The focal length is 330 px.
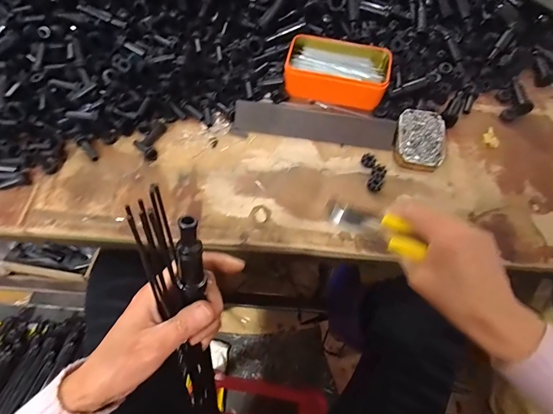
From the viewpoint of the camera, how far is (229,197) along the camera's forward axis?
16.40 inches

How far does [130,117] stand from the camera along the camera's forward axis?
435 mm

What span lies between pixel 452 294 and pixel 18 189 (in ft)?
1.629

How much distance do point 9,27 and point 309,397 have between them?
2.957 feet

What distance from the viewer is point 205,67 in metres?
0.474

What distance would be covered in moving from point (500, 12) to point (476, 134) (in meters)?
0.206

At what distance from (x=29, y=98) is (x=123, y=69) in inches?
4.85

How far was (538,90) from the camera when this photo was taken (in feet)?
1.624

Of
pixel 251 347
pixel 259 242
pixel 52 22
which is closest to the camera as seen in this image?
pixel 259 242

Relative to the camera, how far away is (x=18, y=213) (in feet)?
1.294

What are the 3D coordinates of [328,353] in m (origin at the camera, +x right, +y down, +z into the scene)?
(0.154, 0.434, 0.969)

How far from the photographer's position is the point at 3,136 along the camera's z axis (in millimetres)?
424

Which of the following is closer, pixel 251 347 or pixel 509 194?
pixel 509 194

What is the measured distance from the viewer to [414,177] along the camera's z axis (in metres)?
0.434

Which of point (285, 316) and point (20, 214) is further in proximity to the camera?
point (285, 316)

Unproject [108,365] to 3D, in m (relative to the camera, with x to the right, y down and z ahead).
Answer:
(-0.126, 0.119, 0.246)

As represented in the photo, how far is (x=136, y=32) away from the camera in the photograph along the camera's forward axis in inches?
17.96

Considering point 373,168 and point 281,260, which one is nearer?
point 373,168

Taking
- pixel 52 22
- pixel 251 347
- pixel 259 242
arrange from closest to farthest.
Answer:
1. pixel 259 242
2. pixel 52 22
3. pixel 251 347

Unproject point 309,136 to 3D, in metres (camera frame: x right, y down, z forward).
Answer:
(0.047, -0.101, 0.466)

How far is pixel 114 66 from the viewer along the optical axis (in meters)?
0.443

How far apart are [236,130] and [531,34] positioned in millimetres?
493

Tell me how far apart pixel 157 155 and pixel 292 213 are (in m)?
0.194
